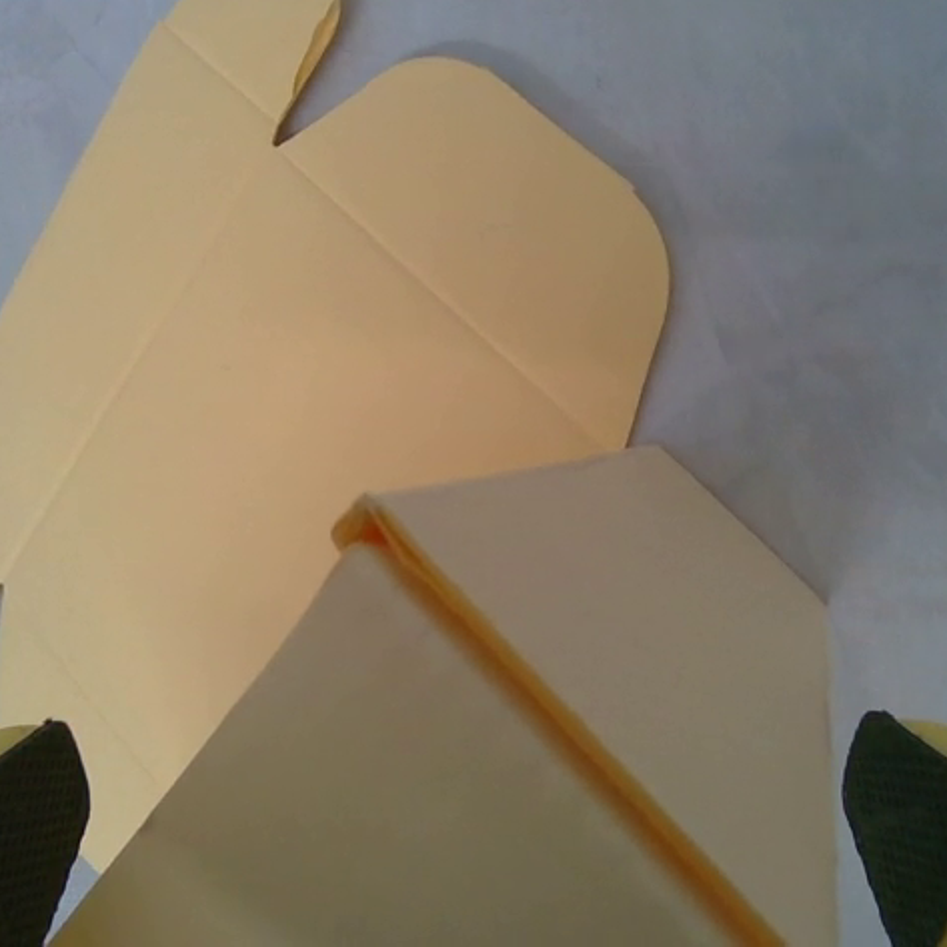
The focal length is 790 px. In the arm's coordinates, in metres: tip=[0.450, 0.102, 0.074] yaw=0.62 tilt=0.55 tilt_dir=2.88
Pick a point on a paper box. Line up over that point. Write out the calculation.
Paper box: pixel (323, 387)
Going straight down, the gripper lands at: (465, 765)
Gap right in the image ~ -0.057 m
Gap up in the image ~ 0.049 m
Image right, in the arm's axes = (cos(yaw), sin(yaw)) = (cos(0.62), sin(0.62)) = (0.814, 0.581)
Image up, in the arm's axes = (-sin(yaw), cos(yaw)) = (-0.581, 0.814)
Move = gap right * image right + gap up * image up = -0.057 * (0.814, 0.581) + 0.049 * (-0.581, 0.814) = (-0.075, 0.007) m
Target = tip + move = (0.450, 0.102) + (-0.075, 0.007) = (0.375, 0.109) m
Length of the move = sqrt((-0.075)**2 + 0.007**2) = 0.075 m
Lined up before moving (within 0.02 m)? 0.075 >= 0.02, so no
